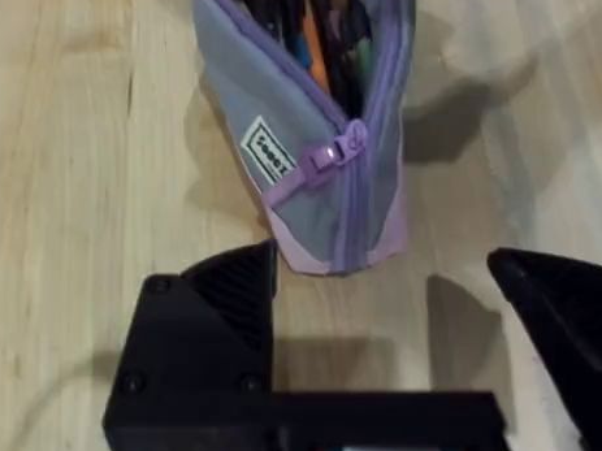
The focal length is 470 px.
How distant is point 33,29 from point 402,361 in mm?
321

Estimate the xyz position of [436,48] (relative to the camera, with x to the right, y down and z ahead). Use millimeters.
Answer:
(94, -123, 336)

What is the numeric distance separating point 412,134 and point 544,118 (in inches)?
3.57

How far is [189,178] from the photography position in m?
0.290

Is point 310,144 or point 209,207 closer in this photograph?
point 310,144

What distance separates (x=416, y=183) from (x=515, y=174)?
0.065m

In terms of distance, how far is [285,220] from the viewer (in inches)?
9.82

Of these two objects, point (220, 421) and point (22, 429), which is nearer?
point (220, 421)

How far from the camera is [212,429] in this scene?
0.107 m

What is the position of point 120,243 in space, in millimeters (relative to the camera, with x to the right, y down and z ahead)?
(-106, 11, 273)

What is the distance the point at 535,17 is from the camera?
1.156 feet

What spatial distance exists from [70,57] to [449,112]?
255 millimetres

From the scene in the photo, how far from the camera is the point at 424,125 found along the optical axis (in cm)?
31.5

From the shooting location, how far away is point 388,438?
10.3 centimetres

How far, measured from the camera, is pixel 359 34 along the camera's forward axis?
295 millimetres

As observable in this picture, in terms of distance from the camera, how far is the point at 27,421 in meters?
0.240

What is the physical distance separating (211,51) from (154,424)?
0.609ft

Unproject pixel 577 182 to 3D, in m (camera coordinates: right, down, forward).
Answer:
(0.176, -0.027, 0.310)

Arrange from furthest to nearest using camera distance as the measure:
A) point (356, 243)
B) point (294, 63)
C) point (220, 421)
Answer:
1. point (356, 243)
2. point (294, 63)
3. point (220, 421)

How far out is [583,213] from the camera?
30.3 cm

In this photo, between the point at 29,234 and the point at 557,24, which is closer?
the point at 29,234

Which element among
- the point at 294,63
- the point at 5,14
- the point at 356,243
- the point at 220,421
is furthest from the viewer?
the point at 5,14

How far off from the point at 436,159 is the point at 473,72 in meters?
0.075
